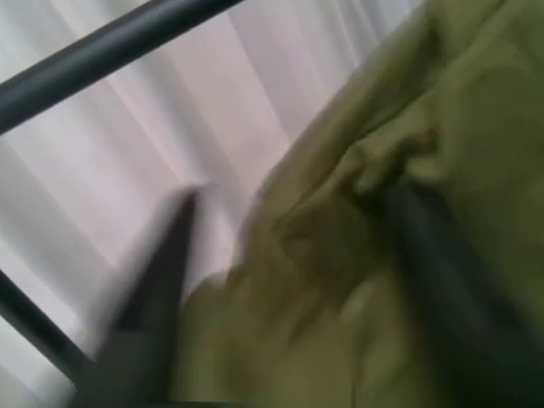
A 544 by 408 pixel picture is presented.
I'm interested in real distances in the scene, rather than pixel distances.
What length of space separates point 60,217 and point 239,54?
0.567 m

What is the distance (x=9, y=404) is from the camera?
114.2 cm

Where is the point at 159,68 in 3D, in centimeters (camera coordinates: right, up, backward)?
(-24.6, 29.4, -91.7)

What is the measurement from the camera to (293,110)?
3.454 ft

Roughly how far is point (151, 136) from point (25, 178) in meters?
0.290

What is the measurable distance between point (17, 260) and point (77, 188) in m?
0.207

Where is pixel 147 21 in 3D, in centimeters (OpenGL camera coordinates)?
(-8.8, 12.8, -29.6)

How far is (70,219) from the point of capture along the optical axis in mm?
1014

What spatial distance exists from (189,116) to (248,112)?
14.4cm

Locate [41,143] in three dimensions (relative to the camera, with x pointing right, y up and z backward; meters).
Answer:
(-0.499, 0.131, -0.905)

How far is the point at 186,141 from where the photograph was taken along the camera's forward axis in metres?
0.984

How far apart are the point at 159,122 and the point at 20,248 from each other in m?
0.424

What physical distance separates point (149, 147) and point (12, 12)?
0.368 metres

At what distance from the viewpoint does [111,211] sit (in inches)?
40.83

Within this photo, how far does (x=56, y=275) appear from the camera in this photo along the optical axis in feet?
3.252

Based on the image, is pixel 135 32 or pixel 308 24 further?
pixel 308 24

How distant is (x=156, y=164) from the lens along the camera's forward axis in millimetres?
1011

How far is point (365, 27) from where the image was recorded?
98.6cm

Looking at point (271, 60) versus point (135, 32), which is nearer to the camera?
point (135, 32)

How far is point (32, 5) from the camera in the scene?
796mm

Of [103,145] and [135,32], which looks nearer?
[135,32]
